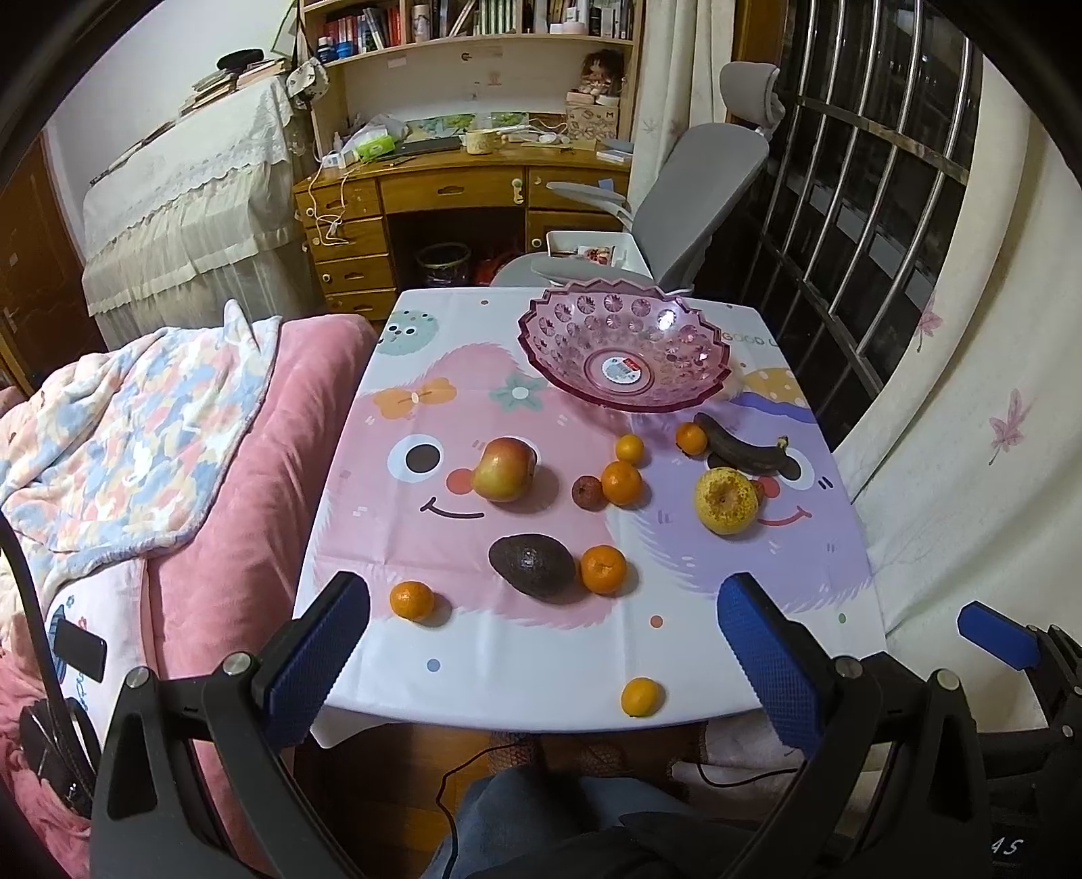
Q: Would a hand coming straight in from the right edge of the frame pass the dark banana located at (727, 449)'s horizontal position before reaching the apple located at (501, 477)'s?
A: Yes.
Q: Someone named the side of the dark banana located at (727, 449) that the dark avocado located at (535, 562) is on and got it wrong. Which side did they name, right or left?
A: Right.
